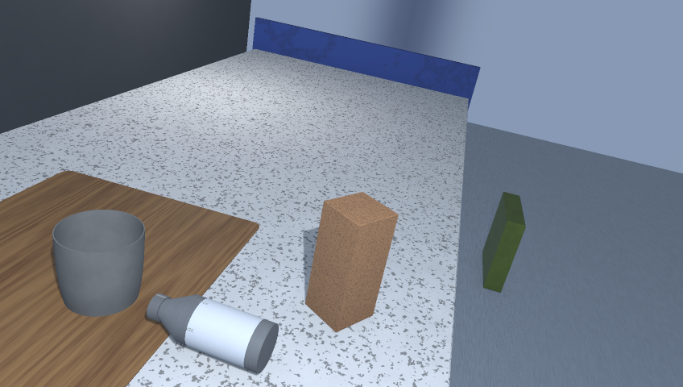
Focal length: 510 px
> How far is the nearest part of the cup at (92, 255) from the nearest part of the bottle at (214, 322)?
3.9cm
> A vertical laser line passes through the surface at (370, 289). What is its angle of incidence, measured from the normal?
90 deg
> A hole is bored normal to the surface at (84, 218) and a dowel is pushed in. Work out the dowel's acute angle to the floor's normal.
90 deg
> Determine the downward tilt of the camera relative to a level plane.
25 deg
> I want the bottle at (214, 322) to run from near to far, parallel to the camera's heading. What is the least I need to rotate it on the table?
77 deg
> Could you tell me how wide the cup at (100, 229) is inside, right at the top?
9.6cm
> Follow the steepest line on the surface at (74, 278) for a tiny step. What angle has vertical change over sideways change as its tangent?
88 deg
